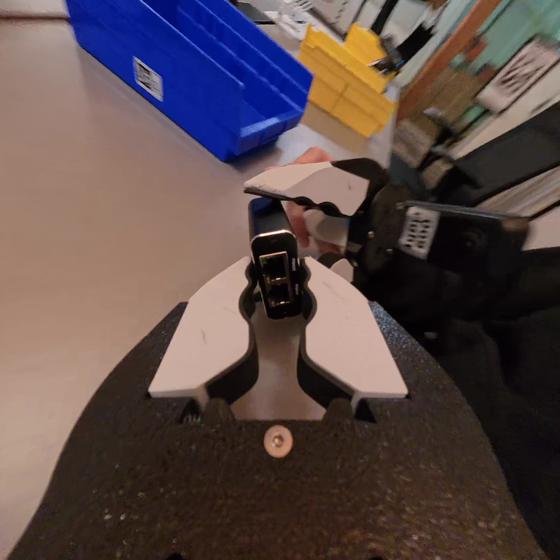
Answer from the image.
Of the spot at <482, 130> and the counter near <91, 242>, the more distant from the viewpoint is the spot at <482, 130>.
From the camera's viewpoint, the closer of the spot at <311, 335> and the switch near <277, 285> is the spot at <311, 335>.
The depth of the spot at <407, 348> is 7.4 centimeters.
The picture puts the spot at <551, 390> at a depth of 20.8 centimeters.
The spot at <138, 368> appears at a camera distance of 6.8 centimeters.
